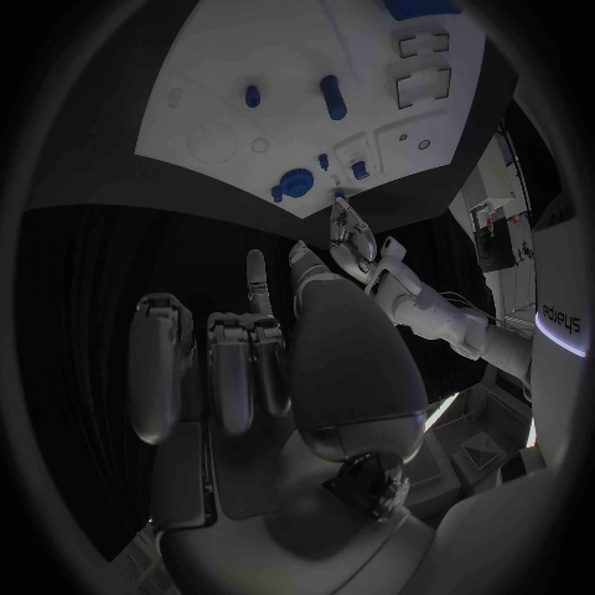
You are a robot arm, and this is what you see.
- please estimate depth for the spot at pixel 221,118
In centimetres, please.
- Somewhere near 13.2 cm.
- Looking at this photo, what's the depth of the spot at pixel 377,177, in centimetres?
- 28.5 cm.
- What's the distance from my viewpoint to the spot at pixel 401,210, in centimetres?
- The camera is 45.8 cm from the spot at pixel 401,210.
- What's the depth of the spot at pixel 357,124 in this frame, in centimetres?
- 16.6 cm.
